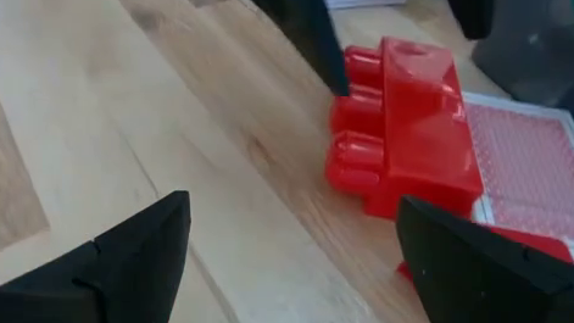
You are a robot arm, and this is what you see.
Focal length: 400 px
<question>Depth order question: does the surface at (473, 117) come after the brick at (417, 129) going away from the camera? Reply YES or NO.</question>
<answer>YES</answer>
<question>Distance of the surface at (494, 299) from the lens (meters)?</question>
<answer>0.073 m</answer>
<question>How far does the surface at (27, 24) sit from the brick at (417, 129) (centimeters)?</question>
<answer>22.9 cm</answer>
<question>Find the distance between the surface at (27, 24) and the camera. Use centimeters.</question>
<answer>22.4 cm</answer>
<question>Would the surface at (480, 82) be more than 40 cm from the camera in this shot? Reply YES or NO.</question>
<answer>NO</answer>
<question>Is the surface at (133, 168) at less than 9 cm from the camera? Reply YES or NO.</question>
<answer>NO</answer>
